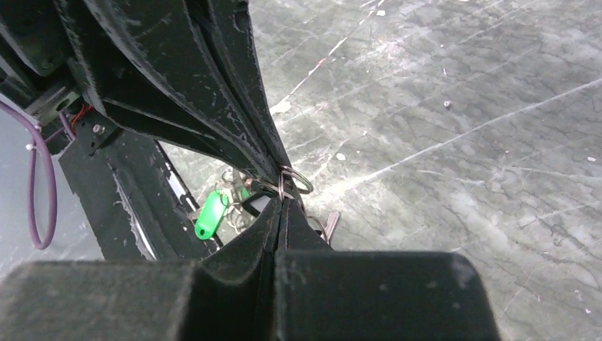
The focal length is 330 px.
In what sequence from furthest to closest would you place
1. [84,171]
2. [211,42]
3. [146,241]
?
[84,171] → [146,241] → [211,42]

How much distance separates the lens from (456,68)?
0.884 feet

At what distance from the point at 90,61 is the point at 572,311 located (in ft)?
0.915

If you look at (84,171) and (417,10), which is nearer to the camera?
(417,10)

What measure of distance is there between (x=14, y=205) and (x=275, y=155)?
0.483 meters

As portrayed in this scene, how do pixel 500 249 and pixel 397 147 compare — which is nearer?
pixel 500 249

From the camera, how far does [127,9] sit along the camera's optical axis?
6.7 cm

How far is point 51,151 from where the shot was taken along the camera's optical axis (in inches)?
17.10

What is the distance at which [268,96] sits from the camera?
33.3 cm

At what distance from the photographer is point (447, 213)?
9.67 inches

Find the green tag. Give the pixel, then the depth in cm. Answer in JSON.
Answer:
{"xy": [212, 214], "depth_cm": 32.0}

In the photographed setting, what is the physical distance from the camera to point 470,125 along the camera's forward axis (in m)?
0.255

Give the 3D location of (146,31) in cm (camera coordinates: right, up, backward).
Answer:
(-3.5, 3.2, -7.5)

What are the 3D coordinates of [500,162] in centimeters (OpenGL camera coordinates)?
(14.4, 0.6, -24.1)

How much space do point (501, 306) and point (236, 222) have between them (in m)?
0.217

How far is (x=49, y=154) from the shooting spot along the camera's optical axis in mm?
433

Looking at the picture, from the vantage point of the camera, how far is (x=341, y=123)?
0.968 feet

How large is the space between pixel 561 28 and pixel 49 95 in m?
0.324
